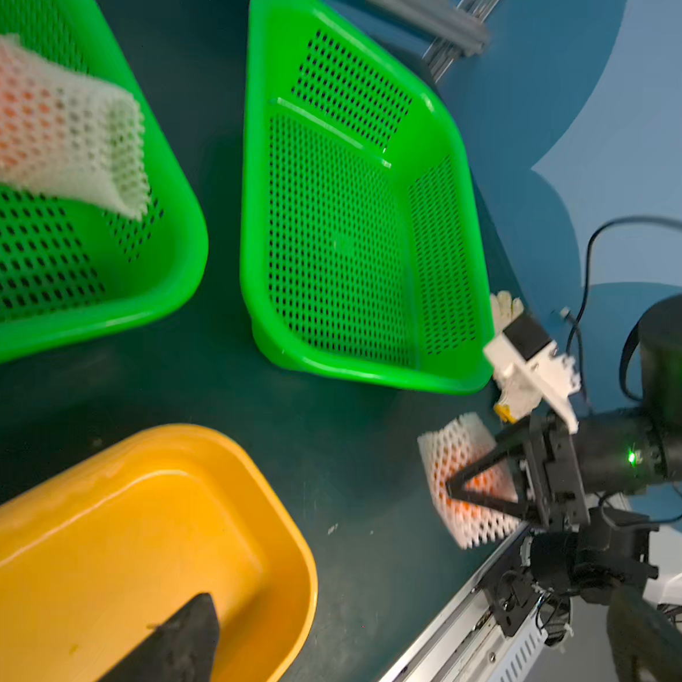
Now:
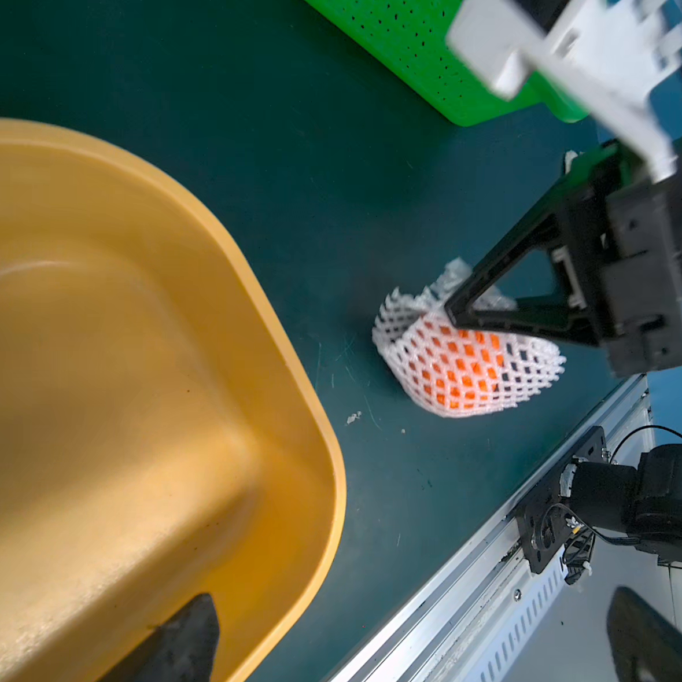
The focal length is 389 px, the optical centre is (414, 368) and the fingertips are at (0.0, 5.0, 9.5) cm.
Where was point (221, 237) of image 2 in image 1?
[238, 452]
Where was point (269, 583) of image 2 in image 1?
[276, 644]
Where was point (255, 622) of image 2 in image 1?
[268, 666]
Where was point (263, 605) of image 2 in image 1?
[272, 656]
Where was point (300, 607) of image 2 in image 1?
[291, 657]
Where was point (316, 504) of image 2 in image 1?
[301, 588]
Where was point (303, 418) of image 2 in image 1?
[286, 536]
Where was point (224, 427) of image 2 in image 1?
[245, 550]
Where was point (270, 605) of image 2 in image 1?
[277, 655]
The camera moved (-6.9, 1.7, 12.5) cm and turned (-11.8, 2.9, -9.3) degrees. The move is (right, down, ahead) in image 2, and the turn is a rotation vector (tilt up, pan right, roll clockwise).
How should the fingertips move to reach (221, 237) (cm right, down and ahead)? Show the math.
In image 1: (238, 452)
Lens distortion: small, but non-square pixels can throw off triangulation
Estimated depth ≈ 13.1 cm
Right of the camera ≈ -6.5 cm
Down from the camera ≈ -4.2 cm
From the fingertips = (right, down, depth) − fingertips = (-6.5, -4.2, 13.1) − (0.0, 5.0, 9.5) = (-6.5, -9.2, 3.6) cm
Between the fingers? no
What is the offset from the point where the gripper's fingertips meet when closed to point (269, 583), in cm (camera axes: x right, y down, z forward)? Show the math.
In image 1: (276, 644)
Lens distortion: small, but non-square pixels can throw off triangulation
Estimated depth ≈ 16.2 cm
Right of the camera ≈ -6.0 cm
Down from the camera ≈ 8.3 cm
From the fingertips = (right, down, depth) − fingertips = (-6.0, 8.3, 16.2) − (0.0, 5.0, 9.5) = (-6.0, 3.3, 6.7) cm
Between the fingers? no
